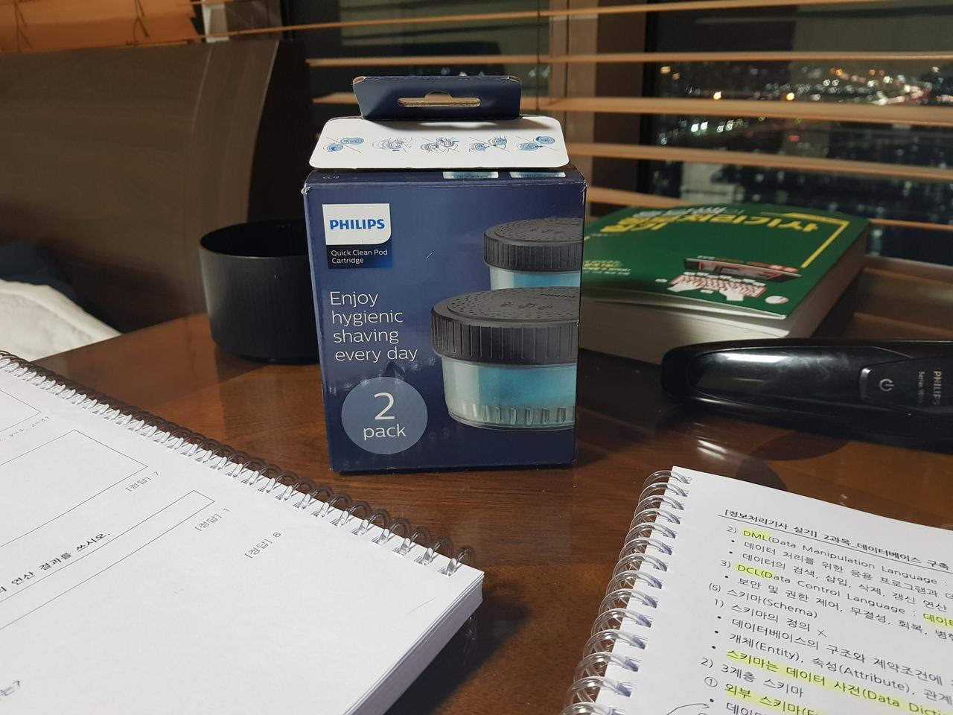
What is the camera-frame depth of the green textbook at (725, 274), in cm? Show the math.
Edge pixels: (582, 264), (864, 262)
True span across the view: about 19.0 cm
Apparent span = sqrt((864 - 582)^2 + (264 - 262)^2) = 282 px
Focal length: about 720 px
Distance from the camera = focal length * true span / apparent span = 720 * 19.0 / 282 = 48.5 cm
